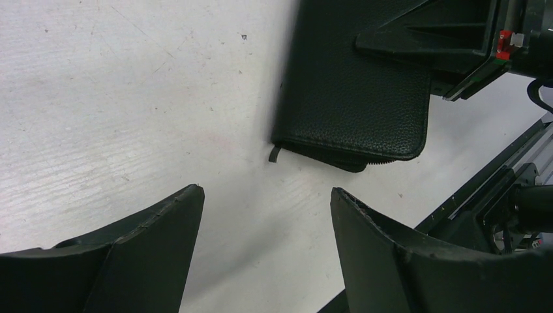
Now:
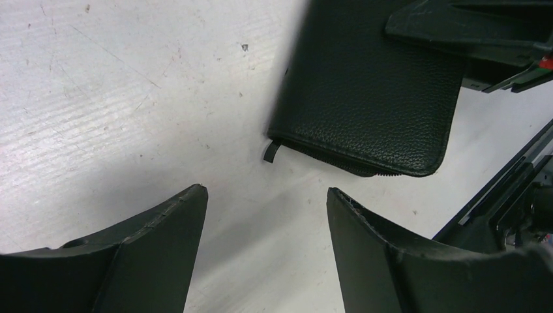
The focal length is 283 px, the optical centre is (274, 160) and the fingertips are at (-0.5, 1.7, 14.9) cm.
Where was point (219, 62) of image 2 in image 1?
[223, 45]
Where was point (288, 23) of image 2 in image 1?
[279, 23]
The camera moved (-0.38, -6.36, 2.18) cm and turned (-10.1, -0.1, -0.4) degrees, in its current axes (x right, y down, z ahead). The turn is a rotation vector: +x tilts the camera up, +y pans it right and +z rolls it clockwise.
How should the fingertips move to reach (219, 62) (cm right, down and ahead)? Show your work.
Match in image 1: (223, 45)
Lens distortion: small
Corrected for the turn = (223, 45) rotated by (10.1, 0.1, 0.4) degrees = (220, -19)
Disparity in y = -19 - 62 = -81 px
Pixels from centre = -19 - 160 = -179 px
Depth = (focal length · move down - pixels from centre · move ahead) / disparity = (283 · (-6.36) - (-179) · 2.18) / (-81) = (-1799.88 - (-390.22)) / (-81) = -1409.66 / (-81) = 17.4 cm
Right of the camera = (x - centre x) · depth / focal length = (219 - 274) · 17.4 / 283 = -3.4 cm
Down from the camera = (y - centre y) · depth / focal length = (62 - 160) · 17.4 / 283 = -6.0 cm
Offset = (right, down, depth) - fingertips = (-3.4, -6.0, 17.4) - (-0.5, 1.7, 14.9) = (-2.9, -7.7, 2.5) cm
Between the fingers? no
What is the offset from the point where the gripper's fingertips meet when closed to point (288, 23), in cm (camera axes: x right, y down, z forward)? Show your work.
Match in image 1: (279, 23)
Lens distortion: small
Corrected for the turn = (279, 23) rotated by (10.1, 0.1, 0.4) degrees = (281, -45)
Disparity in y = -45 - 23 = -68 px
Pixels from centre = -45 - 160 = -205 px
Depth = (focal length · move down - pixels from centre · move ahead) / disparity = (283 · (-6.36) - (-205) · 2.18) / (-68) = (-1799.88 - (-446.9)) / (-68) = -1352.98 / (-68) = 19.9 cm
Right of the camera = (x - centre x) · depth / focal length = (288 - 274) · 19.9 / 283 = 1.0 cm
Down from the camera = (y - centre y) · depth / focal length = (23 - 160) · 19.9 / 283 = -9.6 cm
Offset = (right, down, depth) - fingertips = (1.0, -9.6, 19.9) - (-0.5, 1.7, 14.9) = (1.5, -11.3, 5.0) cm
Between the fingers? no
